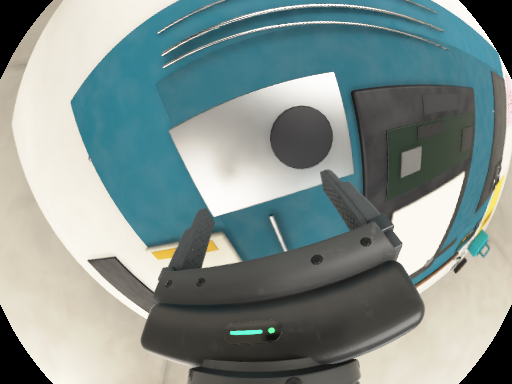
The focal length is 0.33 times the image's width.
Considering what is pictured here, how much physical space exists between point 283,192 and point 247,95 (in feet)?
0.40

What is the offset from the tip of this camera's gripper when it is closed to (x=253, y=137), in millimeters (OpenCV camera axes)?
(-10, -65, 21)

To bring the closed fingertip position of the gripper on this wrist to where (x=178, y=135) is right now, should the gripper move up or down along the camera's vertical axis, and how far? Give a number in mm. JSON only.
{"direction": "up", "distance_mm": 72}

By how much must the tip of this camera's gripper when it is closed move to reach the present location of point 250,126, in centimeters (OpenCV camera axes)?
(-1.3, -7.6, 1.5)

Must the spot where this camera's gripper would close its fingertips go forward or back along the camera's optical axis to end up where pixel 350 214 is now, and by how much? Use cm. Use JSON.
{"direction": "back", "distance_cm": 6.5}

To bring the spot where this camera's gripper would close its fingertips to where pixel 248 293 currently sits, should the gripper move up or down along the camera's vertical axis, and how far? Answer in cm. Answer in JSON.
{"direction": "down", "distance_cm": 3.1}

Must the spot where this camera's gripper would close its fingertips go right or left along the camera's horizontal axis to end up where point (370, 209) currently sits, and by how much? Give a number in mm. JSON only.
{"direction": "right", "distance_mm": 58}

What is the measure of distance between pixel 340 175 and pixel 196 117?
0.18 m

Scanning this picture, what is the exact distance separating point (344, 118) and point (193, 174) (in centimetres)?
19.1

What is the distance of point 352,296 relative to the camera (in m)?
0.04

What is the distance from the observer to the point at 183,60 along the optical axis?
0.437 feet

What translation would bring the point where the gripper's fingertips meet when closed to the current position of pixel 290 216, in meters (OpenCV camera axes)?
(0.040, 0.027, 0.072)

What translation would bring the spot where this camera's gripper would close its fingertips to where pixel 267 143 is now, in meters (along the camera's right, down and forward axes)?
(0.005, -0.059, 0.024)

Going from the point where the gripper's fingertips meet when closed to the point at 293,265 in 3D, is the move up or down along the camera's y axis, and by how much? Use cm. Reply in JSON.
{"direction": "down", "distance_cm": 2.1}

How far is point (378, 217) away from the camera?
0.07 m

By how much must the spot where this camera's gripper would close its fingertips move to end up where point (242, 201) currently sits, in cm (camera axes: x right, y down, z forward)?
(-2.4, 0.5, 5.9)

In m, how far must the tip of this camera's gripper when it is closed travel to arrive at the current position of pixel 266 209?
0.07

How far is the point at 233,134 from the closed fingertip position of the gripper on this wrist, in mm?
78

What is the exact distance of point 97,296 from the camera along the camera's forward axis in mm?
829

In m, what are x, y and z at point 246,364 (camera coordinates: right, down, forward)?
(-0.002, 0.045, 0.027)
